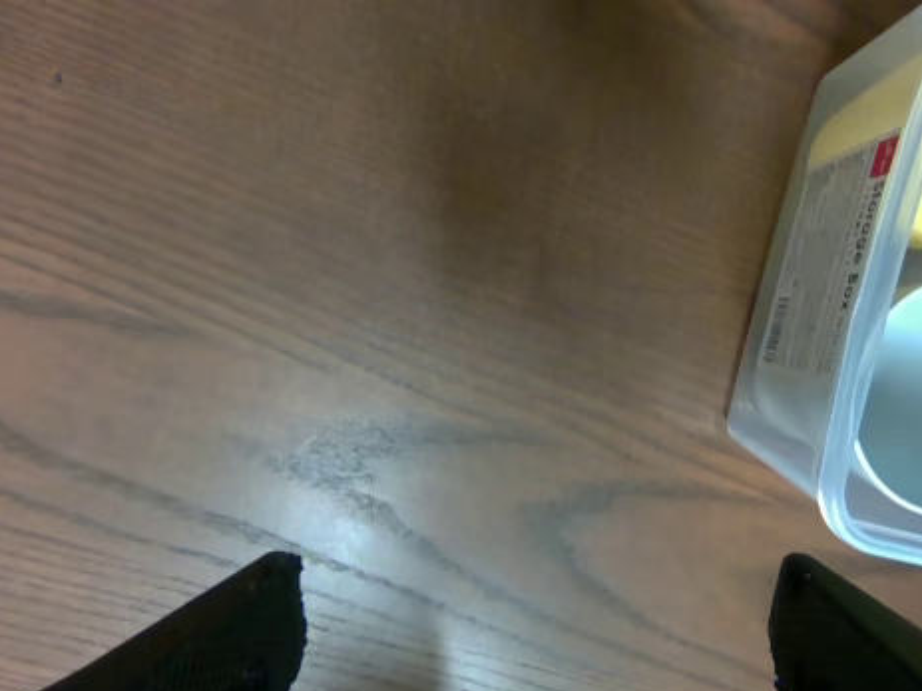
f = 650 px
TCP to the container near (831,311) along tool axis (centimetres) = 12.1
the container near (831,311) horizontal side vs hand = right
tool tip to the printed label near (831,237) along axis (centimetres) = 14.5
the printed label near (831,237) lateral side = right
